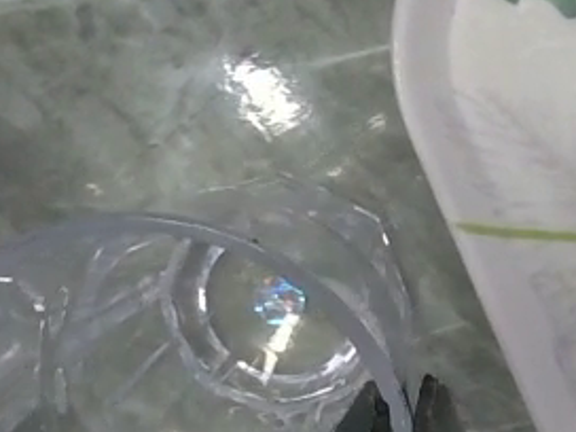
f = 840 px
Q1. Distance of point (358, 22) from the lens? Give it in millimetres.
A1. 203 millimeters

Q2. Measure the straight-line distance from point (528, 380) to point (526, 267). Give it in millimetres.
A2. 28 millimeters

Q3. Of point (422, 5) and point (284, 418), which lies nearer to the camera?
A3. point (422, 5)

Q4. please estimate depth for point (528, 380)
Give it in millimetres.
A4. 198 millimeters

Q5. How far away from the viewer does point (289, 128) sit? Give it in millimetres.
A5. 213 millimeters

Q6. 80 millimeters: is point (526, 267) farther than that from the camera? (Y/N)
A6. Y

Q7. How far does point (496, 221) lie from the point of view of this shot? Give it in millimetres.
A7. 199 millimeters

